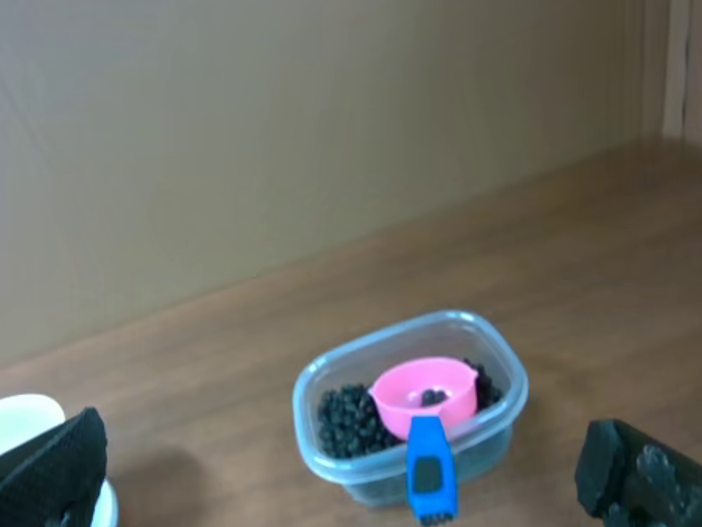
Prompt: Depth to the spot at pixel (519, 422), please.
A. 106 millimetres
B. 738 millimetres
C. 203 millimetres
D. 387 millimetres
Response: D

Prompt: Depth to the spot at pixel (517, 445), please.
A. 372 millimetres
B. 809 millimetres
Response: A

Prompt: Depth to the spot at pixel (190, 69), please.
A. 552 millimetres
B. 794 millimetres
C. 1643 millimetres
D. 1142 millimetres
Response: A

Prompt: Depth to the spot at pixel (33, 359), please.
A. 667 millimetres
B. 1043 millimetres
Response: A

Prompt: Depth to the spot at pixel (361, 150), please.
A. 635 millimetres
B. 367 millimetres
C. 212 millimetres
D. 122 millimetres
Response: A

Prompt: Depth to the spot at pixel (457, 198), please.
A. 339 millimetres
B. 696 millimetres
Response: B

